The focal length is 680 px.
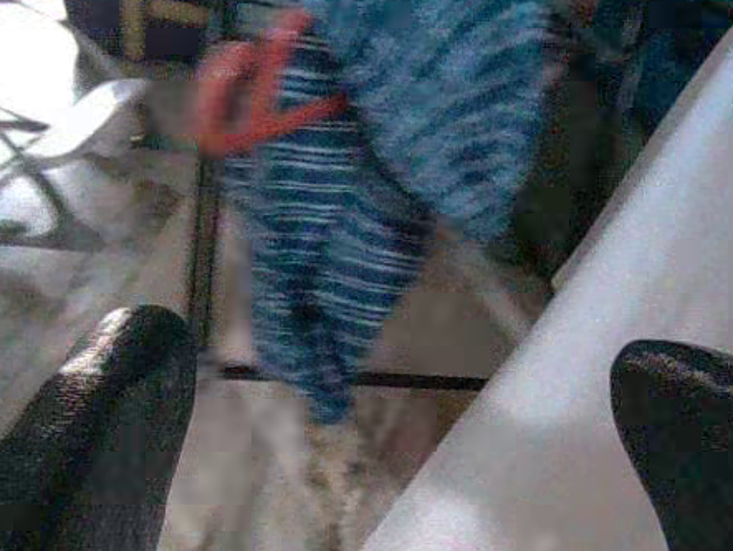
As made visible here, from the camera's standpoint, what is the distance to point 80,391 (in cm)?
7.1

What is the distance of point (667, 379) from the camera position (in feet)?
0.283

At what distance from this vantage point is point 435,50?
298 mm

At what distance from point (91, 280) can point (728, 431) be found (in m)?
1.050

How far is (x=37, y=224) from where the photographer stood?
1.058m

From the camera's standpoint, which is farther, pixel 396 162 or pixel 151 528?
pixel 396 162

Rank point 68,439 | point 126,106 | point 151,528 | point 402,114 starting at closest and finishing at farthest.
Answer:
1. point 68,439
2. point 151,528
3. point 402,114
4. point 126,106

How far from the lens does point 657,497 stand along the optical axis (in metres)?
0.087

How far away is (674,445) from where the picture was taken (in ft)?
0.277

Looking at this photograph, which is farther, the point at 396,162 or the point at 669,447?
the point at 396,162

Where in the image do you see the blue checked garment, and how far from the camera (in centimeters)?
(391,139), 31.7 centimeters

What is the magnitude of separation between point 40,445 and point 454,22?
27.2 cm

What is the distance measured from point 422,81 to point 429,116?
0.64 inches

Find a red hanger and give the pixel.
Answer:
(250,88)

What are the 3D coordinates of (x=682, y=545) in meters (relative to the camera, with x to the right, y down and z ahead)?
(0.039, 0.033, 0.080)

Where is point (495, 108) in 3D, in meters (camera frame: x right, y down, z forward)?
(0.060, -0.078, 0.319)

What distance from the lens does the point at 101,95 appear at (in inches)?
44.21

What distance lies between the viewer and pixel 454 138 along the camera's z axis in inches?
12.66

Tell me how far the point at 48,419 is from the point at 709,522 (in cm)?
7.4
